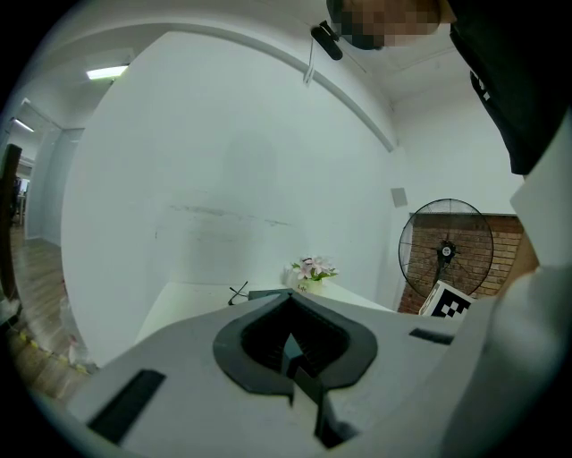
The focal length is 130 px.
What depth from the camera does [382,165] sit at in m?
1.151

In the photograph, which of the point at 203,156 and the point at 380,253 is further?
the point at 380,253

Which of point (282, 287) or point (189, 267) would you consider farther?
point (282, 287)

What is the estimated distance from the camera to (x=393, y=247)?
127.2 cm

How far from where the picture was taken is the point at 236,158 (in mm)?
503

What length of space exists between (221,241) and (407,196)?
181.9cm

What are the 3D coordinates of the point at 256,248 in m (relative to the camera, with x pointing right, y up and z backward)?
(-0.133, -0.086, -0.567)

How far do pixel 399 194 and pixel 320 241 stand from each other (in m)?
1.224

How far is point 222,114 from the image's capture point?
0.451m

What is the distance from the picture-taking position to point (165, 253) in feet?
1.289

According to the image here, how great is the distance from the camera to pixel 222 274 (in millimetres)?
499

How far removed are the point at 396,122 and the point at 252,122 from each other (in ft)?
6.994

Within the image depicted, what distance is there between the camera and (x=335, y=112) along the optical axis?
2.584ft

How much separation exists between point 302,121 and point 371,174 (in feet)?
2.466

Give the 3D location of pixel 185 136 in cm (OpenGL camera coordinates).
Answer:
(-40.2, 36.1, -39.4)

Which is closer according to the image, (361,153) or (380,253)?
(361,153)

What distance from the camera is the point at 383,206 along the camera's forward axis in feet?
3.772

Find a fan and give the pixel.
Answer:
[445,254]
